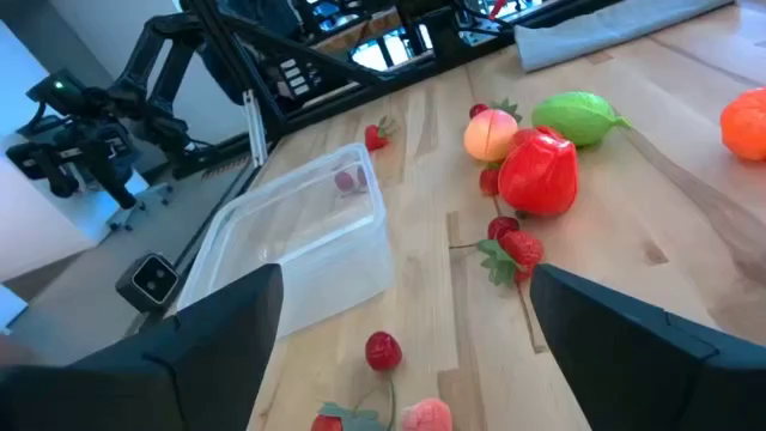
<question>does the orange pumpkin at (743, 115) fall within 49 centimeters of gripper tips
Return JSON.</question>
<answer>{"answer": true}</answer>
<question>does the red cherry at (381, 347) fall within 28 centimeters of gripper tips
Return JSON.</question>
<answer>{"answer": true}</answer>
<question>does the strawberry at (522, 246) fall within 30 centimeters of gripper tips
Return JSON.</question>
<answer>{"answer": true}</answer>
